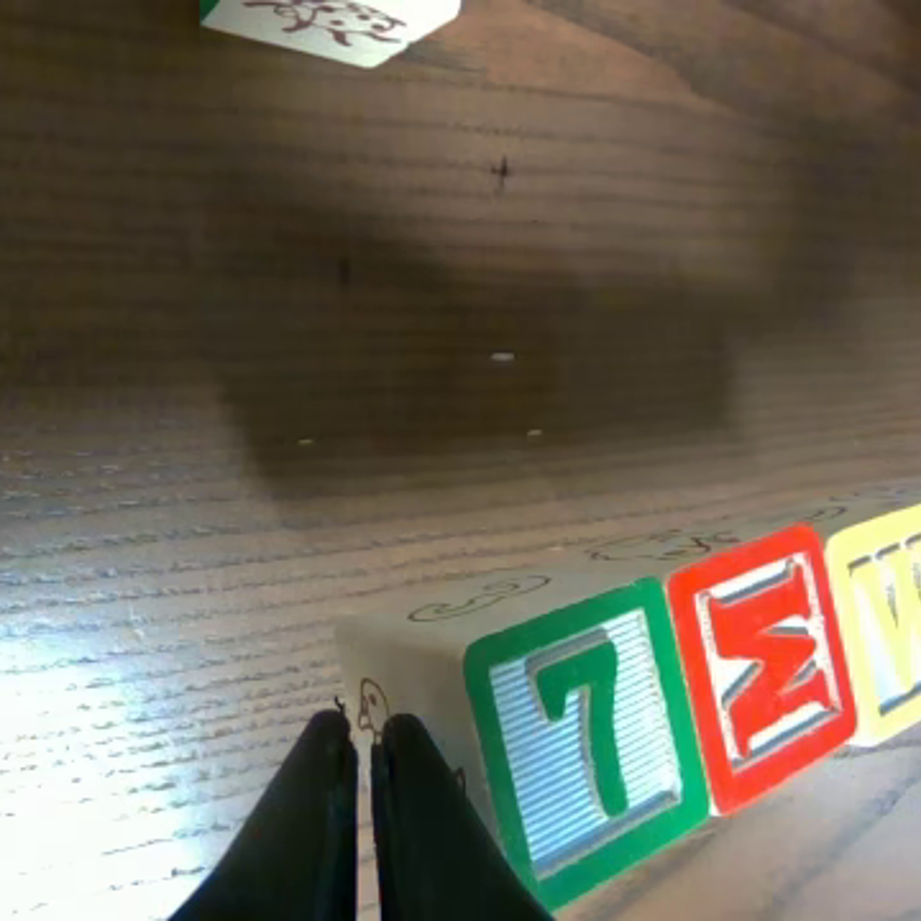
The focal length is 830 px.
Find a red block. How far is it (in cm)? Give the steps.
Location: (753, 610)
Endpoints: (740, 545), (788, 775)
Apparent span = √((788 − 740)² + (775 − 545)²) = 235 px
Physical span ≈ 2.9 cm
Distance from the camera = focal length × physical span ÷ apparent span = 830 × 2.9 ÷ 235 = 10.2 cm
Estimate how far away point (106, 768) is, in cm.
14.5
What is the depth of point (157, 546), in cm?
14.2
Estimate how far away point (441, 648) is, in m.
0.087
